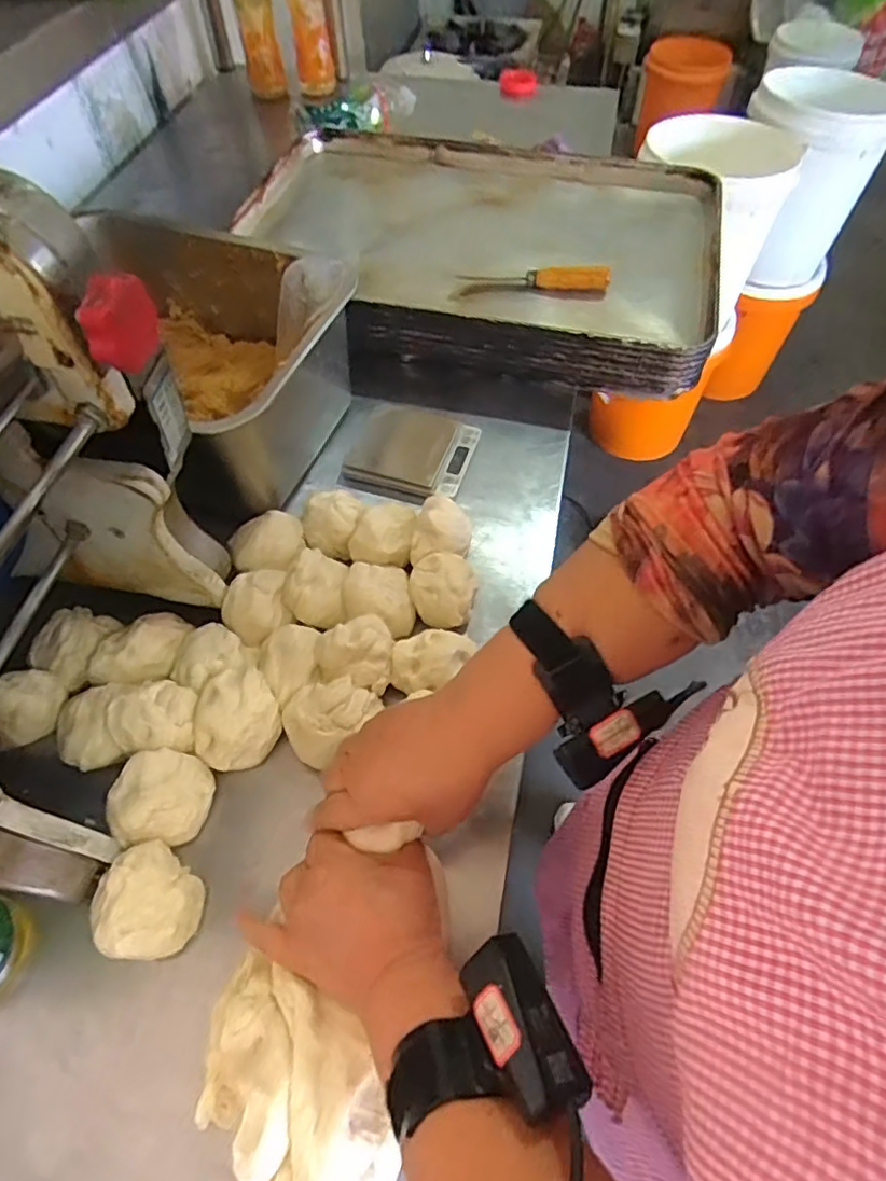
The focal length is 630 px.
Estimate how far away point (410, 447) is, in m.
0.672
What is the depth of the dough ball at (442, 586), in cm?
56.5
